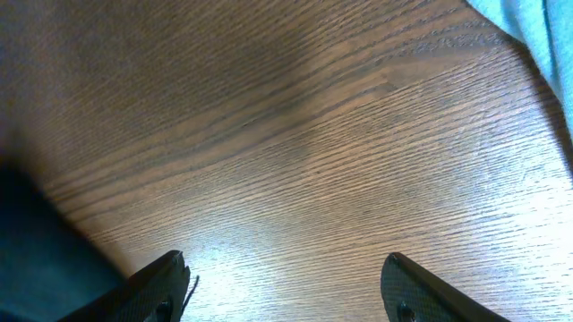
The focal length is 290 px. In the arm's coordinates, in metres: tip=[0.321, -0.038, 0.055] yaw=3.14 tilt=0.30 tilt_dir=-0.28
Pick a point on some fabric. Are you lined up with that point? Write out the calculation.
Fabric: pixel (535, 21)
Spot straight below the gripper: (319, 186)
Offset right in the image ≈ 0.073 m
Offset up in the image ≈ 0.076 m
Image right, in the arm's axes = (cos(yaw), sin(yaw)) = (cos(3.14), sin(3.14)) = (-1.000, 0.002)
Image up, in the arm's axes = (-sin(yaw), cos(yaw)) = (-0.002, -1.000)
Move = offset right × image right + offset up × image up = 0.073 × (-1.000, 0.002) + 0.076 × (-0.002, -1.000) = (-0.073, -0.076) m
Target = tip + move = (0.321, -0.038) + (-0.073, -0.076) = (0.248, -0.114) m
Distance to move = √((-0.073)² + (-0.076)²) = 0.105 m
Lined up (within 0.02 m)? 0.105 ≥ 0.02, so no
